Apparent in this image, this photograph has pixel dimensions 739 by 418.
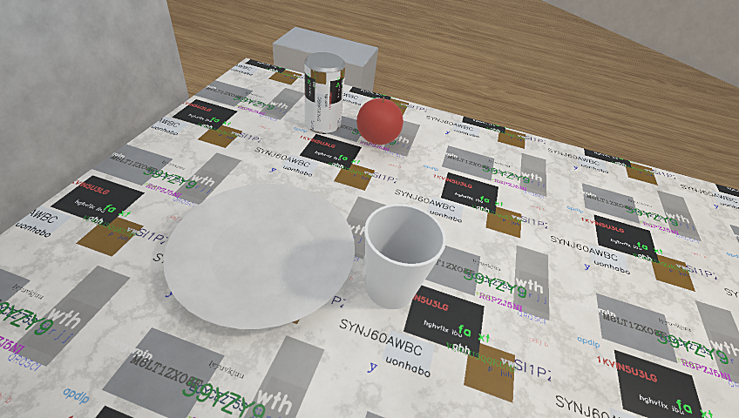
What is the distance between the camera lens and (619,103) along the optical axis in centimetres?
233.9

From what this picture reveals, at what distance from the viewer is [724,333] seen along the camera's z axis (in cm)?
48.8

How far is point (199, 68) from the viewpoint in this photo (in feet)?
6.703

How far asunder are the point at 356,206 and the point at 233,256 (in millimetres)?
186

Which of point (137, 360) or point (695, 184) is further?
point (695, 184)

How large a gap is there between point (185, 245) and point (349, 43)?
63.84 inches

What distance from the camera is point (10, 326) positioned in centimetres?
39.1

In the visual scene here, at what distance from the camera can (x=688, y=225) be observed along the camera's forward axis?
628 mm

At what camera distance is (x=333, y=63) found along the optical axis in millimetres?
619

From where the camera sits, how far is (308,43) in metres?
1.806

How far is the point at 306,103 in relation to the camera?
0.658 metres

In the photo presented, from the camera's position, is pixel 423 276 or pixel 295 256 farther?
pixel 295 256

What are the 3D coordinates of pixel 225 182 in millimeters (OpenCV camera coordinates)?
(-213, -39, 574)

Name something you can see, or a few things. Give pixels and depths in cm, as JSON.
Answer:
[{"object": "cup", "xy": [403, 245], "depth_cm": 46.8}, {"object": "plate", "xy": [259, 256], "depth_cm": 48.3}, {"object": "can", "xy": [323, 91], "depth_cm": 62.7}]

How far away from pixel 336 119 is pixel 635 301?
519mm

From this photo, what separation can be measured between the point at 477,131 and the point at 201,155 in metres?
0.502

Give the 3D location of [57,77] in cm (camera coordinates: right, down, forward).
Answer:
(-53.4, -22.5, 66.5)

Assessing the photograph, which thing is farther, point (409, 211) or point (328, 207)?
point (328, 207)
